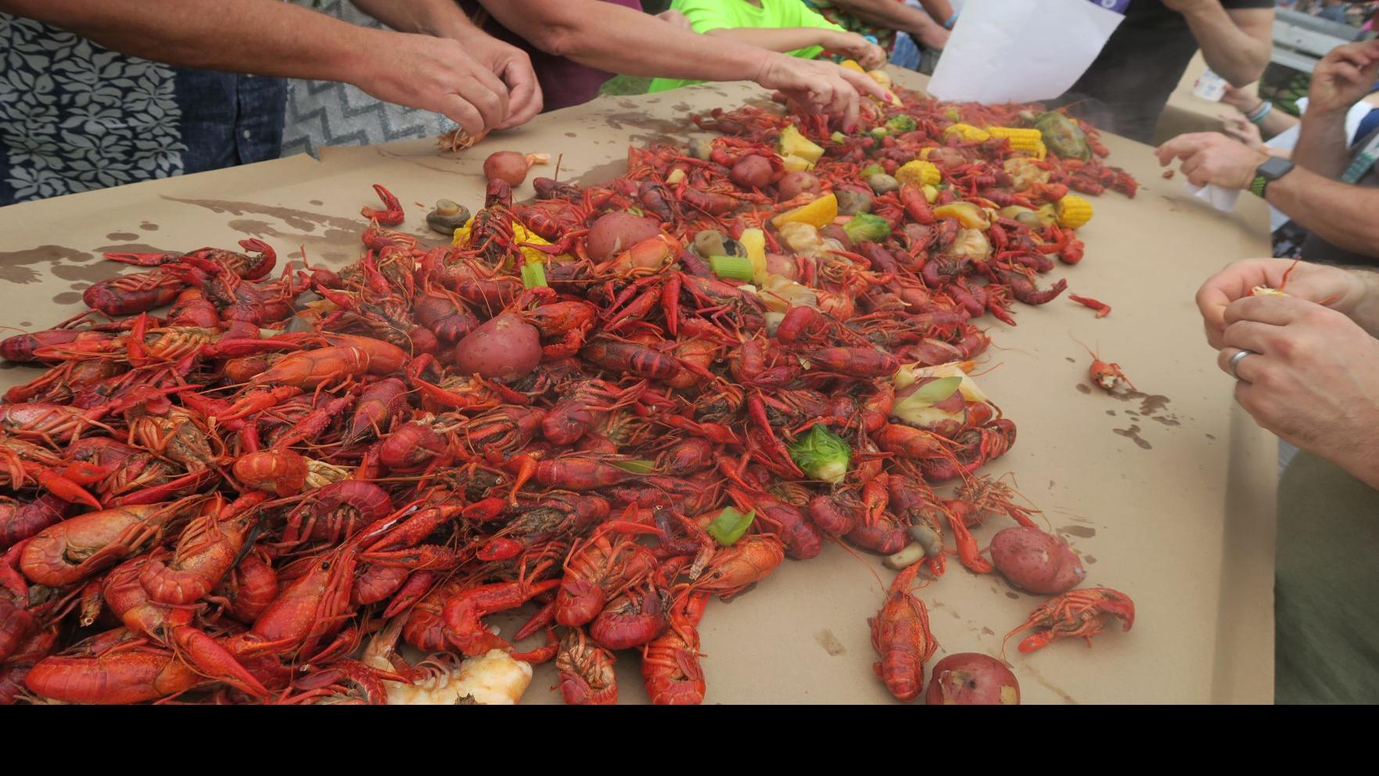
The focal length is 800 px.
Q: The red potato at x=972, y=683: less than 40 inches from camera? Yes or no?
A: yes
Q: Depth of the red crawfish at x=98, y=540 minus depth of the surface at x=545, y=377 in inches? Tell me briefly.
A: Approximately -5.0 inches.
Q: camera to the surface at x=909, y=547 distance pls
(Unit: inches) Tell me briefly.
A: Maybe 20.2 inches.
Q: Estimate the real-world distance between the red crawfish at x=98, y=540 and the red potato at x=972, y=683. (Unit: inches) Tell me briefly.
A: Looks like 18.1 inches.
